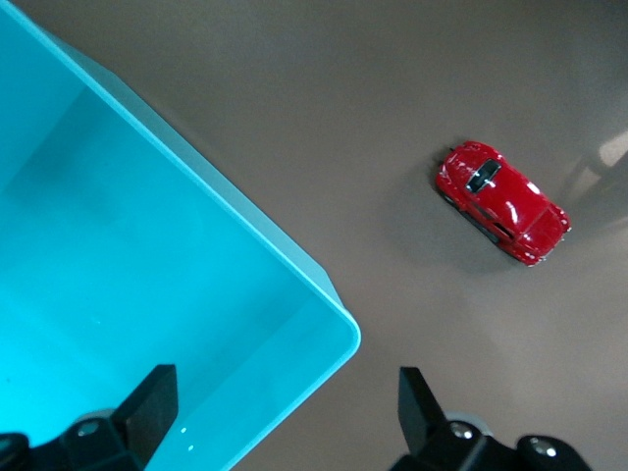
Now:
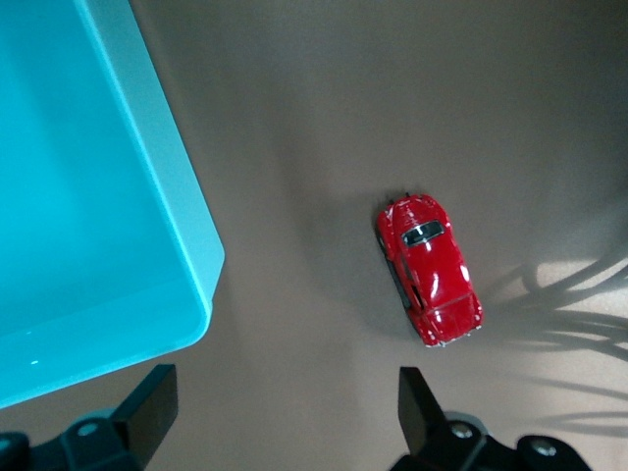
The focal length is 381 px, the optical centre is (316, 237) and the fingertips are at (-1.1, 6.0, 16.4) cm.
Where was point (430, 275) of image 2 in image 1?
[505, 207]
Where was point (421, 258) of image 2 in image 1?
[490, 196]
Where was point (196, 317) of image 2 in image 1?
[345, 326]
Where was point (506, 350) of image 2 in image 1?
[604, 236]
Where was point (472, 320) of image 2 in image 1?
[560, 226]
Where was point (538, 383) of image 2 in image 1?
out of view
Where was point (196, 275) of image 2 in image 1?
[323, 290]
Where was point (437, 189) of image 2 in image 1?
[474, 131]
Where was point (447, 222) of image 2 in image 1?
[498, 154]
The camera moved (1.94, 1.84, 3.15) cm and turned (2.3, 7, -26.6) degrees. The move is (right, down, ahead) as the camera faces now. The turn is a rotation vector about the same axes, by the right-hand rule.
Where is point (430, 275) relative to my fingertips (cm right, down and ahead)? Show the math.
Same point in image 1: (505, 207)
Lens distortion: small
With the camera's turn undone = (505, 207) rotated by (-2.3, -7, 26.6) degrees = (442, 296)
Shift in y = 296 - 275 = 21 px
Pixels from centre = 296 - 237 = 59 px
Depth = (focal length * move down - pixels from centre * move ahead) / shift = (381 * 1.84 - 59 * 3.15) / 21 = (701.04 - 185.85) / 21 = 515.19 / 21 = 24.5 cm
Right of the camera = (x - centre x) * depth / focal length = (430 - 316) * 24.5 / 381 = 7.3 cm
Down from the camera = (y - centre y) * depth / focal length = (275 - 237) * 24.5 / 381 = 2.4 cm
Offset = (right, down, depth) - fingertips = (7.3, 2.4, 24.5) - (-1.1, 6.0, 16.4) = (8.4, -3.6, 8.1) cm
Between the fingers? no
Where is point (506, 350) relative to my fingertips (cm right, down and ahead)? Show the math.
Same point in image 1: (604, 236)
Lens distortion: small, but there's too little parallax to triangulate reliably
Depth by eye ≈ 28.8 cm
Right of the camera ≈ 14.5 cm
Down from the camera ≈ 8.7 cm
Offset = (right, down, depth) - fingertips = (14.5, 8.7, 28.8) - (-1.1, 6.0, 16.4) = (15.6, 2.7, 12.4) cm
Between the fingers? no
